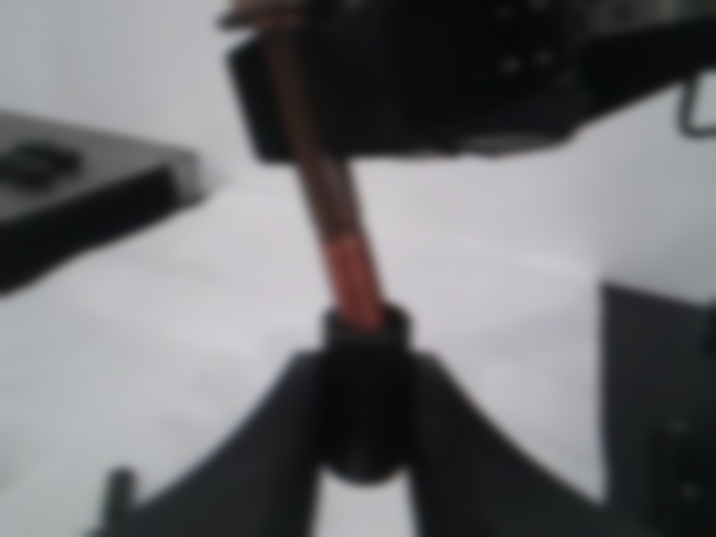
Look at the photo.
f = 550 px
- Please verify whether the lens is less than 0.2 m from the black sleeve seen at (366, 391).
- Yes
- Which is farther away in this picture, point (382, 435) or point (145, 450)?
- Point (145, 450), by depth.
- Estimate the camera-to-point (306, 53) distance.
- I'd estimate 0.098 m.
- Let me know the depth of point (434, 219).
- Point (434, 219) sits about 0.808 m away.
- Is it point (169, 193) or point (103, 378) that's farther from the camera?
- Point (169, 193) is the farther one.
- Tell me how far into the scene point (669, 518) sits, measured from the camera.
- It's about 0.411 m away.
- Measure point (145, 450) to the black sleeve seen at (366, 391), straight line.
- My estimate is 0.388 m.
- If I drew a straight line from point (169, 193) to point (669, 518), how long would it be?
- It's about 0.745 m.
